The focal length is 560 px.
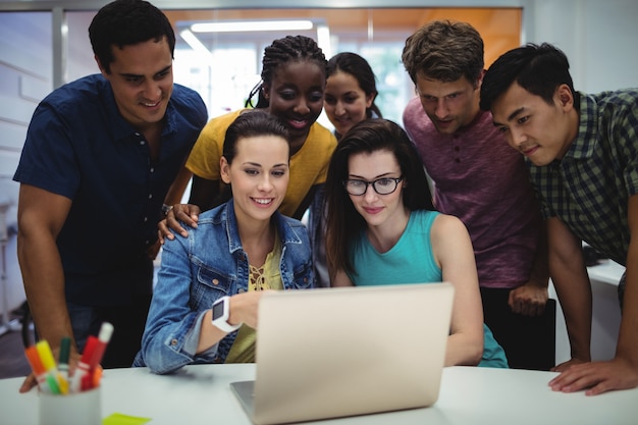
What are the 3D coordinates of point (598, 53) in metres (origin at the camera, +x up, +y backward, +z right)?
(1.04, -3.68, 1.83)

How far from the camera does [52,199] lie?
175 cm

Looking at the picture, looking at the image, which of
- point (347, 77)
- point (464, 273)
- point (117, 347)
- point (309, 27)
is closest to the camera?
point (464, 273)

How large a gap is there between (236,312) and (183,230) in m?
0.47

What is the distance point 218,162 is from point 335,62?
80 cm

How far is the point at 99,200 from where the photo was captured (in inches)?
78.2

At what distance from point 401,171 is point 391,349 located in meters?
0.90

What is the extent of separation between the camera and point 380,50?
4.03 m

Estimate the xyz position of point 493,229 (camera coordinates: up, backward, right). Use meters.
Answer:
(-0.07, -2.23, 0.69)

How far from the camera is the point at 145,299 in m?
1.98

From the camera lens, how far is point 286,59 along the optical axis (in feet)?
6.73

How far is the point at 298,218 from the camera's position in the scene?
2270 mm

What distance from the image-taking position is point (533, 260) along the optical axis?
220 cm

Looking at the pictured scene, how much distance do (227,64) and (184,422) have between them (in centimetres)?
335

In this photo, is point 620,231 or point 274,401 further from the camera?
point 620,231

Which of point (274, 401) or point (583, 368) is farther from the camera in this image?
point (583, 368)

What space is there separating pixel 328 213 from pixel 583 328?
1.00 m

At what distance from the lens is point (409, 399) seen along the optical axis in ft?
3.52

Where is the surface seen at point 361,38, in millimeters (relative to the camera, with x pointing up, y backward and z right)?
(1245, -4023, 302)

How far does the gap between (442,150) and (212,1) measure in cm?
242

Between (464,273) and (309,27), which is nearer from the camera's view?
(464,273)

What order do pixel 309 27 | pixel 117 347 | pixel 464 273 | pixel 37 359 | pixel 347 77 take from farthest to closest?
pixel 309 27 > pixel 347 77 > pixel 117 347 > pixel 464 273 > pixel 37 359

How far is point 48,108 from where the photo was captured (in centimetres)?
184
